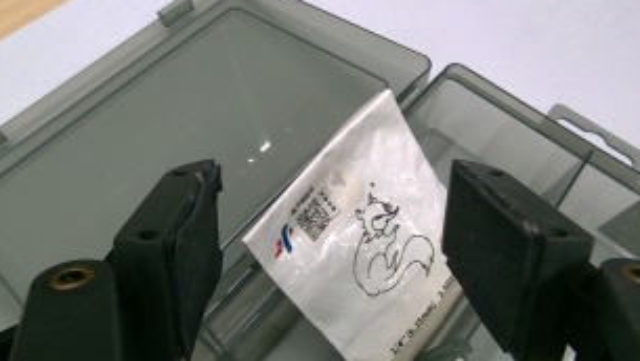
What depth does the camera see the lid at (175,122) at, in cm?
21.5

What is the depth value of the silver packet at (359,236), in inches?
6.3

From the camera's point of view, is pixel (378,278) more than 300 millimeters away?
No.

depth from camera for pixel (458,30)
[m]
0.260

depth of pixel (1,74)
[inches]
8.8

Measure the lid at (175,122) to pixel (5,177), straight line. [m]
0.077

